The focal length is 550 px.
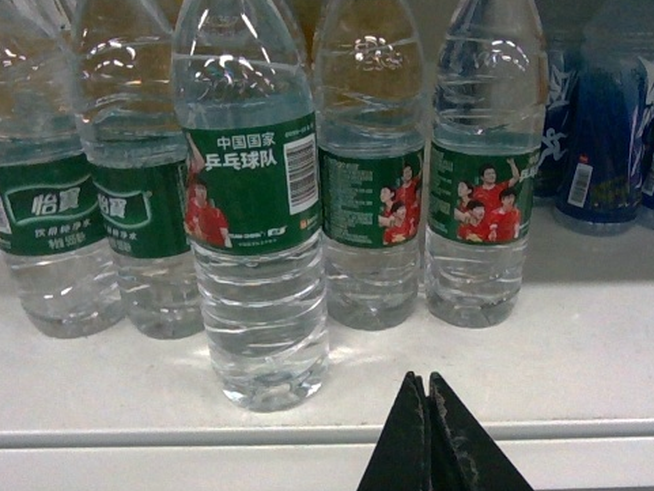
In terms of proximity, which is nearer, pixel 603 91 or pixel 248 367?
pixel 248 367

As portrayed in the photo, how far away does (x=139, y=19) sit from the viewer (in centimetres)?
27.9

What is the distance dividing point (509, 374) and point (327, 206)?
0.478 ft

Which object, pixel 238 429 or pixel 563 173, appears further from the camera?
pixel 563 173

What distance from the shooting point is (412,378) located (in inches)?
3.81

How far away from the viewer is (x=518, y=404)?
0.285 m

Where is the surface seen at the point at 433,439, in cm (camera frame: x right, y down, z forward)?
(1.6, 3.0, 8.1)

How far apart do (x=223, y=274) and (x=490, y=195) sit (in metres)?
0.153

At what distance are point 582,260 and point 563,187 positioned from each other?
7.8cm

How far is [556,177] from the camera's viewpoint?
19.62 inches

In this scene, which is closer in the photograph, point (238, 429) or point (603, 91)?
point (238, 429)

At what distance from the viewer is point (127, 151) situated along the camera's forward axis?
0.952 ft

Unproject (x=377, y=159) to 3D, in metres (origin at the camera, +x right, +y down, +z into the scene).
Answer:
(0.027, -0.046, 0.292)

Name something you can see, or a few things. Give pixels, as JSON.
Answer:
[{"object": "water", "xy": [254, 201]}]

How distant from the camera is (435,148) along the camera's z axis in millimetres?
312

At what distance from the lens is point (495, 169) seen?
29.3 cm

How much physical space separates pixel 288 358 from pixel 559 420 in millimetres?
146

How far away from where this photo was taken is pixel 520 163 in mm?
293
